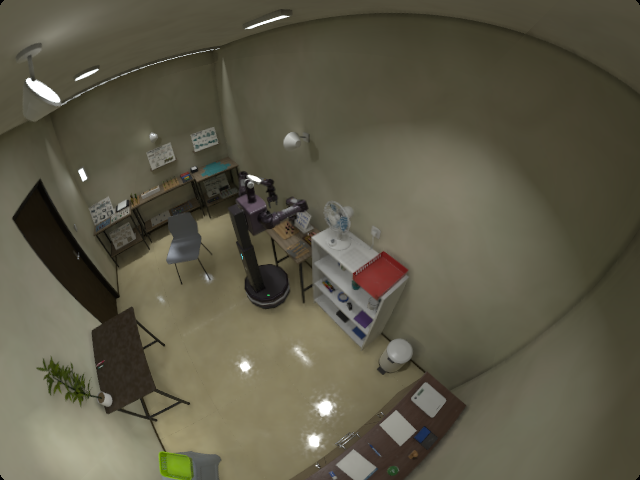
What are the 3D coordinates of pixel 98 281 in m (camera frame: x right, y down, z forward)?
(-2.976, 0.558, 2.203)

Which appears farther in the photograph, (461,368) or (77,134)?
(77,134)

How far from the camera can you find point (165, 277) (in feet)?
9.56

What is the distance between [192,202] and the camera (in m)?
3.76

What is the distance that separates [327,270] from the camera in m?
2.15

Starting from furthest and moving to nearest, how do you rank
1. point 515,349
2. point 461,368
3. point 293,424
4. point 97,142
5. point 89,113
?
point 97,142
point 89,113
point 293,424
point 461,368
point 515,349

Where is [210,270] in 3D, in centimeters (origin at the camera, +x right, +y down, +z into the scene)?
(-150.7, 42.0, 304.2)

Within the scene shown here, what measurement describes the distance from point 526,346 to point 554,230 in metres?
0.80

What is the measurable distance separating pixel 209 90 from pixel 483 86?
372.6cm

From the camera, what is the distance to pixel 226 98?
291.1cm

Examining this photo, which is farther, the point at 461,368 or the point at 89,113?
the point at 89,113

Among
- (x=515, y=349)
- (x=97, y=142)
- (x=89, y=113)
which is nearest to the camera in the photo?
(x=515, y=349)

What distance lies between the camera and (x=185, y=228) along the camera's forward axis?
9.155ft

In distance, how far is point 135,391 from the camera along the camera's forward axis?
1188 millimetres

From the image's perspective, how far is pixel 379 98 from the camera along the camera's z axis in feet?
3.95

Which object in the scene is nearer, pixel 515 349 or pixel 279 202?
pixel 515 349

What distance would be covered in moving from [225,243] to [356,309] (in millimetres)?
2235

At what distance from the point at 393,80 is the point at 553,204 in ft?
3.37

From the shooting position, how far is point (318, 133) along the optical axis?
5.870 ft

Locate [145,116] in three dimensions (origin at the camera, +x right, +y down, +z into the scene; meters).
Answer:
(-2.570, -1.819, 2.533)

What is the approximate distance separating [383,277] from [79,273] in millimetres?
3275

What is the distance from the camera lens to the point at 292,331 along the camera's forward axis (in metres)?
2.46

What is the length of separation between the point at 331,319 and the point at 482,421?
1.92 metres
